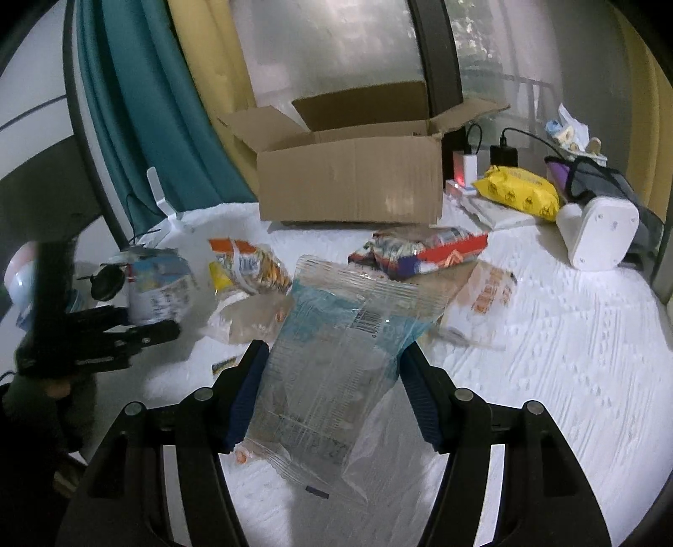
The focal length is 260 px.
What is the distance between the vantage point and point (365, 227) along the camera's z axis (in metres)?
0.375

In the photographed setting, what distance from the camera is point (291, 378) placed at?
0.357 feet

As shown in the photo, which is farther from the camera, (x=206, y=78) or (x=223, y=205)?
(x=223, y=205)

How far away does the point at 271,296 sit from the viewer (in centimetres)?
23.1

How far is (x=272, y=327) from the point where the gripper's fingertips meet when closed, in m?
0.085

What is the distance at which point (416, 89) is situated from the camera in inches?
14.36

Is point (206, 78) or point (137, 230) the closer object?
point (206, 78)

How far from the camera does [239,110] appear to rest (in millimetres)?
406

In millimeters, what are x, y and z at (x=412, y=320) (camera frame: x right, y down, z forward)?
(33, 19, 104)

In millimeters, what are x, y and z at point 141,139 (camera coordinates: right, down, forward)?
(-492, -349, 463)

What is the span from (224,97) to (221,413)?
0.516 metres

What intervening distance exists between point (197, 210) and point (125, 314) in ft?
1.565

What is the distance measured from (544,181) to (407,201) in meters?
0.234

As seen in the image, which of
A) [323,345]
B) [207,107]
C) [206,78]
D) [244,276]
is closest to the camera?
[323,345]

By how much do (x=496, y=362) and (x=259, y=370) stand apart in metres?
0.177

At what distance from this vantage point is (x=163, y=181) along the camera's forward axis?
558mm

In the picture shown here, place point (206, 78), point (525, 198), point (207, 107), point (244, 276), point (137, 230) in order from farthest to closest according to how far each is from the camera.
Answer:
point (137, 230)
point (207, 107)
point (206, 78)
point (525, 198)
point (244, 276)

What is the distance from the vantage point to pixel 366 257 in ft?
0.931

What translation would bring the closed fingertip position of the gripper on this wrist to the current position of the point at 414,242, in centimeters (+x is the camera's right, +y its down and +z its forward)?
(6.8, -6.5, 8.3)

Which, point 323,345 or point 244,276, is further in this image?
point 244,276

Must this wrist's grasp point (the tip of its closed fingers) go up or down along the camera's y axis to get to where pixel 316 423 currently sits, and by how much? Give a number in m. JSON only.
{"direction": "down", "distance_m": 0.024}

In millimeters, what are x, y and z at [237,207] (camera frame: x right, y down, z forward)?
(-218, -155, 549)

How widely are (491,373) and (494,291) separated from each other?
2.50 inches

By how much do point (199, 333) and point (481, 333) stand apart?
27.1 cm

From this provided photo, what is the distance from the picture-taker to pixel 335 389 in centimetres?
9.9

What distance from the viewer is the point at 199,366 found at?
0.727ft

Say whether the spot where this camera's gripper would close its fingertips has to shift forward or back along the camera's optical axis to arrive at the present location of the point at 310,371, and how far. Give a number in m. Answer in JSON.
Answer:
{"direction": "back", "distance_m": 0.022}
